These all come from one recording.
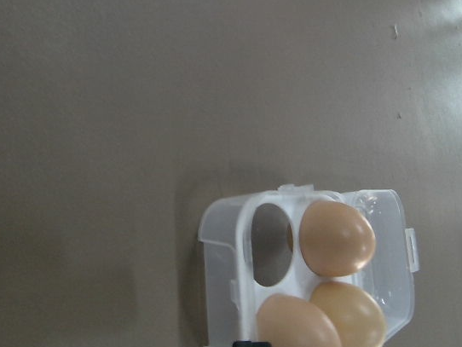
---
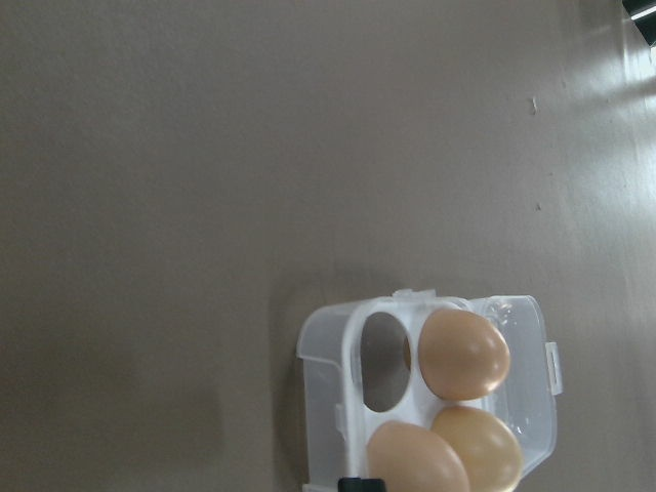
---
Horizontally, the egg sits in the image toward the right.
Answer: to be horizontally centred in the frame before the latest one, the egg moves left.
